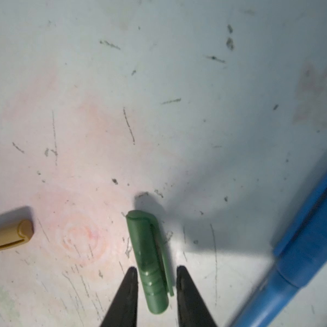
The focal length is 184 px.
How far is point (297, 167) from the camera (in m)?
0.082
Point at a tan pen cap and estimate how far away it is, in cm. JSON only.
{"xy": [0, 236], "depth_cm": 12.9}
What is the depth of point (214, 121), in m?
0.086
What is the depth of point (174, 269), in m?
0.111
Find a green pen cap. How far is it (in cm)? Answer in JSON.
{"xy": [148, 260], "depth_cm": 10.1}
